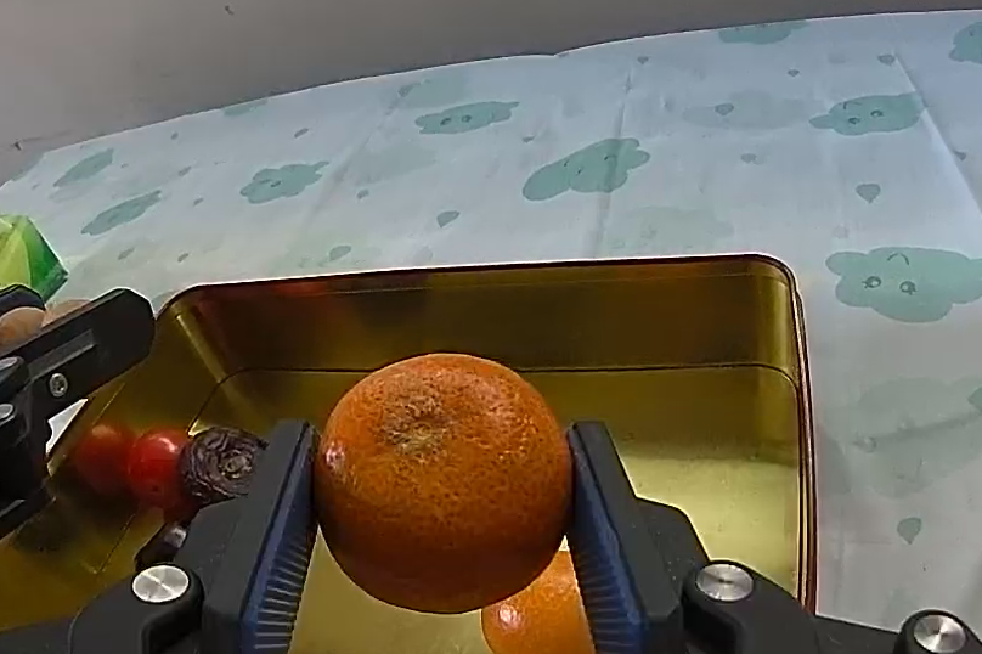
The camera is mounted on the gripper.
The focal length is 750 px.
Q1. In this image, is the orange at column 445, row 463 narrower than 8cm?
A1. yes

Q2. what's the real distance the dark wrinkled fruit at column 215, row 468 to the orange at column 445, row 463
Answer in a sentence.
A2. The dark wrinkled fruit at column 215, row 468 and the orange at column 445, row 463 are 16cm apart.

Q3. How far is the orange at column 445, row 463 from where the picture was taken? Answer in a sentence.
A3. The orange at column 445, row 463 sits 10cm from the camera.

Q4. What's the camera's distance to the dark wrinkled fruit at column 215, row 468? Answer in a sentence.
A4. From where the picture was taken, the dark wrinkled fruit at column 215, row 468 is about 24cm away.

